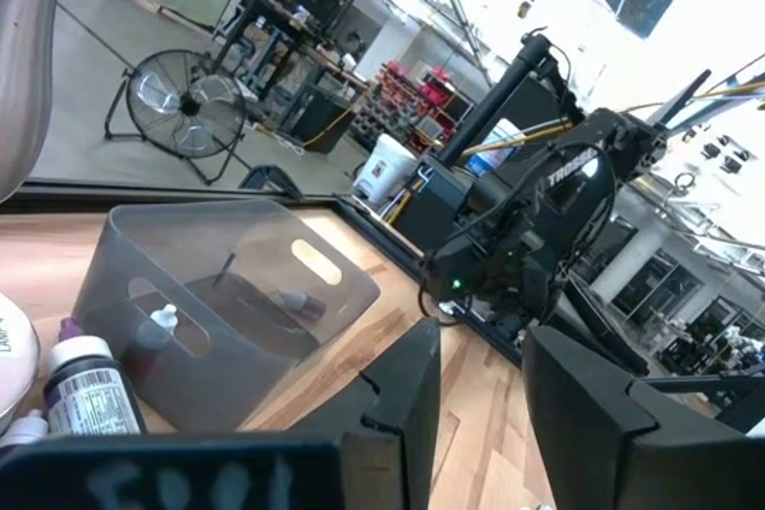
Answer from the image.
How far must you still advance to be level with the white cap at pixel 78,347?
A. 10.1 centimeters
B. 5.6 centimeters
A

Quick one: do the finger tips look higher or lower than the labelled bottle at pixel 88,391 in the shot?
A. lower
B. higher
B

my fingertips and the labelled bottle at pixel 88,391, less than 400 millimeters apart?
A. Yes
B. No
A

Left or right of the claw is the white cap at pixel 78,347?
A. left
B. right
A

